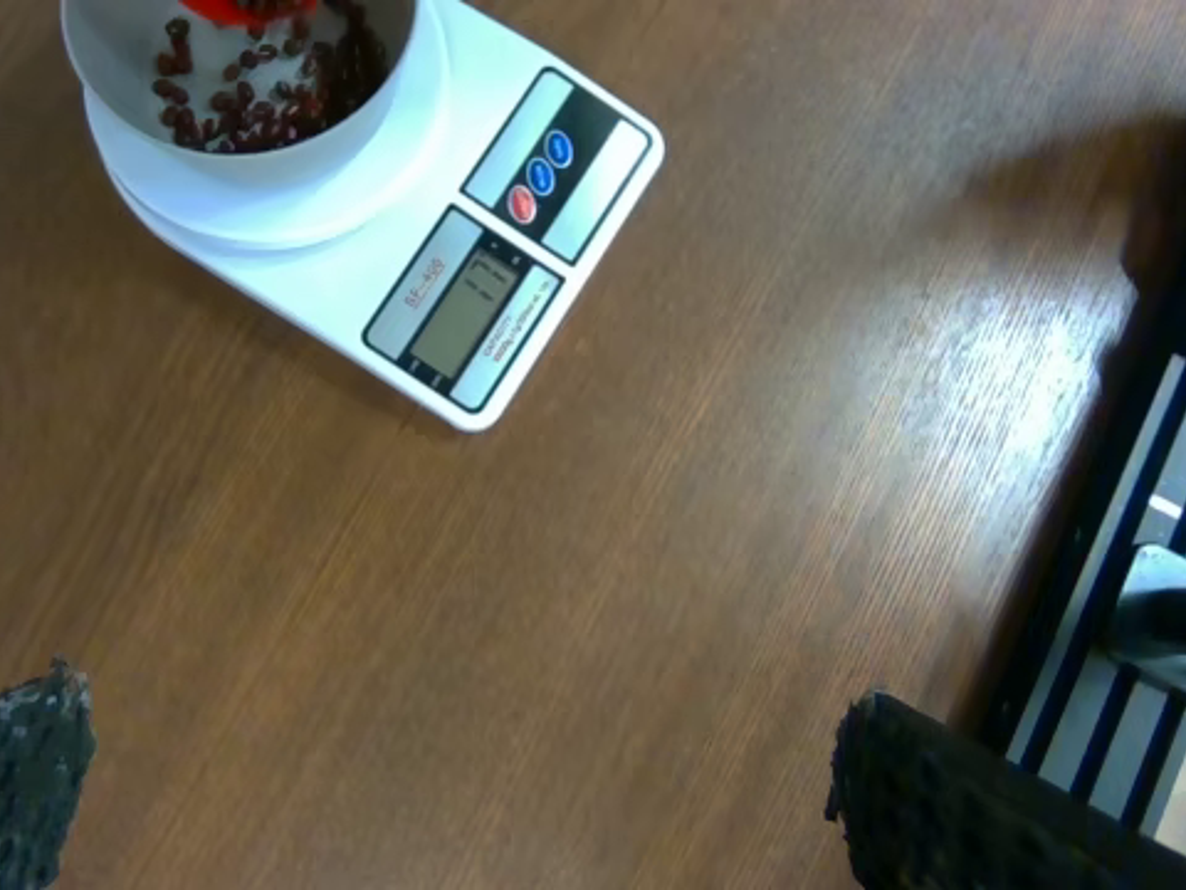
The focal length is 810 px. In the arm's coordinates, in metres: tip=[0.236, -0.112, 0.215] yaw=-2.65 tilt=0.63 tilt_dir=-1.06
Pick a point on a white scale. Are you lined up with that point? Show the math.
White scale: at (421, 250)
Going straight down, the gripper lands at: (483, 631)
Error right in the picture ≈ -0.026 m
Error up in the picture ≈ 0.149 m
Picture right, in the arm's axes = (cos(yaw), sin(yaw)) = (cos(-2.65), sin(-2.65)) = (-0.882, -0.472)
Picture up, in the arm's axes = (-sin(yaw), cos(yaw)) = (0.472, -0.882)
Move = error right × picture right + error up × picture up = -0.026 × (-0.882, -0.472) + 0.149 × (0.472, -0.882) = (0.093, -0.119) m
New position = tip + move = (0.236, -0.112) + (0.093, -0.119) = (0.329, -0.231) m
Distance to move = √(0.093² + (-0.119)²) = 0.151 m
Lined up (within 0.02 m)? 0.151 ≥ 0.02, so no
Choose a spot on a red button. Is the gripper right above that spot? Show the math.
Red button: at (520, 199)
Going straight down, the gripper lands at: (483, 631)
Error right in the picture ≈ 0.014 m
Error up in the picture ≈ 0.173 m
Picture right, in the arm's axes = (cos(yaw), sin(yaw)) = (cos(-2.65), sin(-2.65)) = (-0.882, -0.472)
Picture up, in the arm's axes = (-sin(yaw), cos(yaw)) = (0.472, -0.882)
Move = error right × picture right + error up × picture up = 0.014 × (-0.882, -0.472) + 0.173 × (0.472, -0.882) = (0.069, -0.159) m
New position = tip + move = (0.236, -0.112) + (0.069, -0.159) = (0.305, -0.271) m
Distance to move = √(0.069² + (-0.159)²) = 0.173 m
Lined up (within 0.02 m)? 0.173 ≥ 0.02, so no
